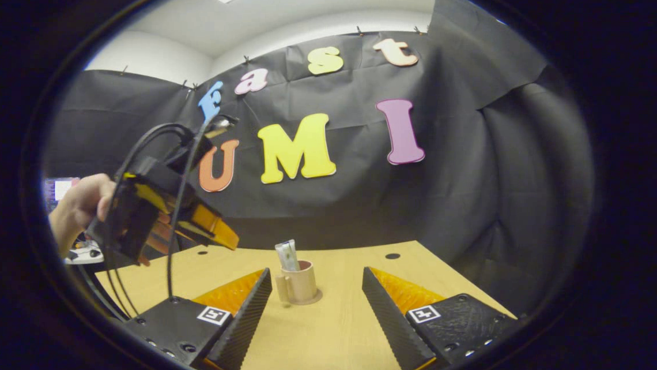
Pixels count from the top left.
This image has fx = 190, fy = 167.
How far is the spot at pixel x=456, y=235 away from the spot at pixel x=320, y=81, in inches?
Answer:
39.7 inches
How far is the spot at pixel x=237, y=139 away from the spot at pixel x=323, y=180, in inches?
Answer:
22.0 inches
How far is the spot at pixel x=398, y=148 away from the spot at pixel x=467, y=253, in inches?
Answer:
23.2 inches
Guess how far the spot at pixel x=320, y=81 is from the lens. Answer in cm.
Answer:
79.6 centimeters
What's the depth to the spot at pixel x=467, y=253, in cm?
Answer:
56.5 centimeters
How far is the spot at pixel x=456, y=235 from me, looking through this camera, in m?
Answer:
0.590 meters
